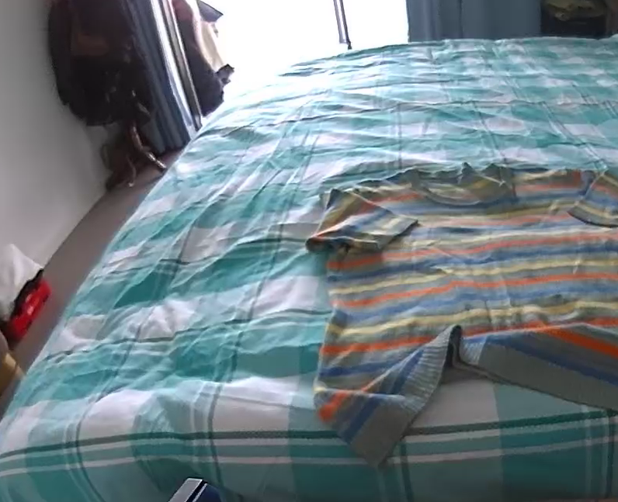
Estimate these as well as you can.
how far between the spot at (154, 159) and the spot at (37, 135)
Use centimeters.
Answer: ~73.0 centimeters
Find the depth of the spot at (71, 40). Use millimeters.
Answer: ~2110 millimeters
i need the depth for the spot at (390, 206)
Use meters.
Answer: ~0.683 meters
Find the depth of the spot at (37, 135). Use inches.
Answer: ~84.2 inches
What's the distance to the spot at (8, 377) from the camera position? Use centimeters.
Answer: ~143.5 centimeters
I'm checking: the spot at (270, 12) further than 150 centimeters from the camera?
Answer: yes
